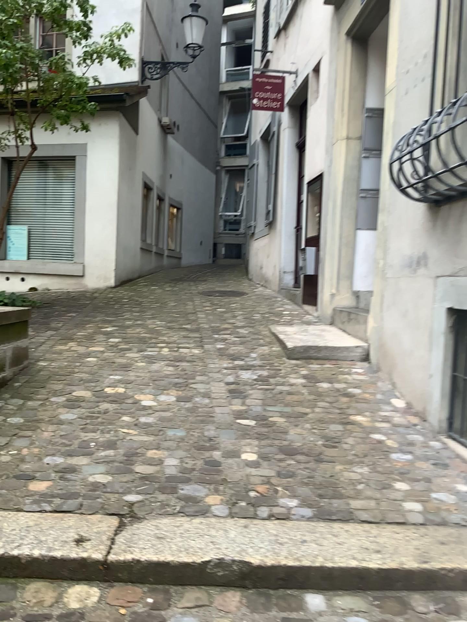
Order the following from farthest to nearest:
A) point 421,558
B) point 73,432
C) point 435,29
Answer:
1. point 435,29
2. point 73,432
3. point 421,558

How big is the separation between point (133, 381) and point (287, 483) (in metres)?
1.47

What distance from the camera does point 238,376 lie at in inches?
146

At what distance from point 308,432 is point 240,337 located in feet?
6.27

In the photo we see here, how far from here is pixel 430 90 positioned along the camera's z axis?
3207 millimetres

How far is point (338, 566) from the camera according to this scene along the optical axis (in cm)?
186

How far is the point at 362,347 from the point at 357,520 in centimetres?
220

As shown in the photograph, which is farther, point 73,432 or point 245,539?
point 73,432

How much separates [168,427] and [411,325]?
1.66 m

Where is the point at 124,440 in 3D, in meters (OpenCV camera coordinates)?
(-0.56, 0.70, 2.68)

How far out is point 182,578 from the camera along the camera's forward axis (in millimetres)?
1803

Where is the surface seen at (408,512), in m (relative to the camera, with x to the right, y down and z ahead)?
(0.74, 0.88, 2.19)

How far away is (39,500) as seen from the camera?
2.13 meters

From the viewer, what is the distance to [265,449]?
2684 millimetres

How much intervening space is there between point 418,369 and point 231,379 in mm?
1251

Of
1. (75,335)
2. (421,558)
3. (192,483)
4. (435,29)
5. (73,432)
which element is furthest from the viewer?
(75,335)

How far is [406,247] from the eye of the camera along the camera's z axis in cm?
345

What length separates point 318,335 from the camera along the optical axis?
4.52 metres

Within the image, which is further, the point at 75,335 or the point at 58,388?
the point at 75,335

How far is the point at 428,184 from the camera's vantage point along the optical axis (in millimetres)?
2879

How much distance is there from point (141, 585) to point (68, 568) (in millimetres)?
260

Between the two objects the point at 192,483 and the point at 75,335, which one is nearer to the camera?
the point at 192,483

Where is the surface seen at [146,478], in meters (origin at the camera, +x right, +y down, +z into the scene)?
(-0.39, 0.79, 2.34)
